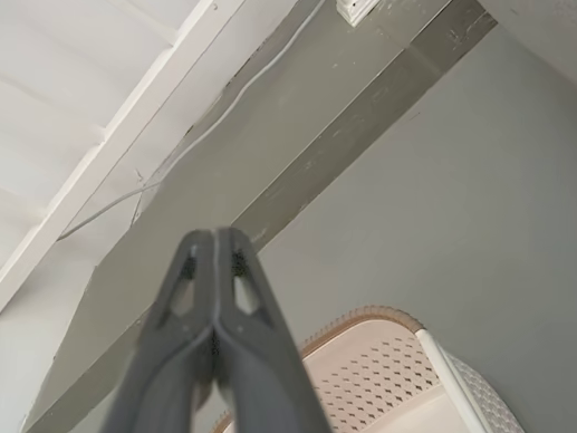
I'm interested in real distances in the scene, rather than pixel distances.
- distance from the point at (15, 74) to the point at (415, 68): 28 in
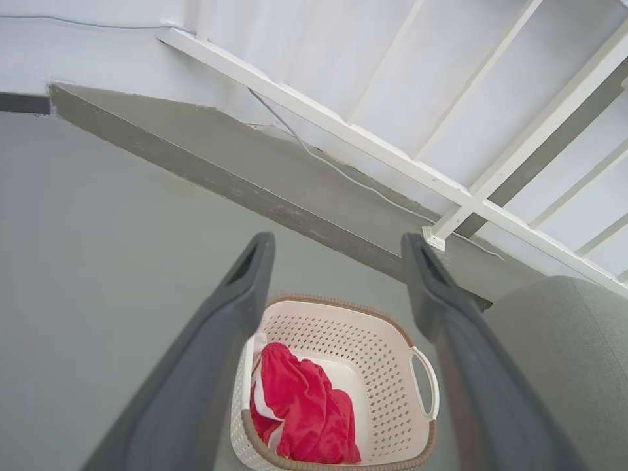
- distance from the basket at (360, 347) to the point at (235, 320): 22 in
